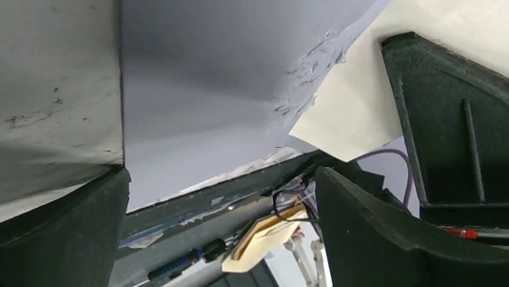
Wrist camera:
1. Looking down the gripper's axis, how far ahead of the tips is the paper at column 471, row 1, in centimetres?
2.5
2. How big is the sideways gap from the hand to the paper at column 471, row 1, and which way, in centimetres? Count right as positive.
+8.2
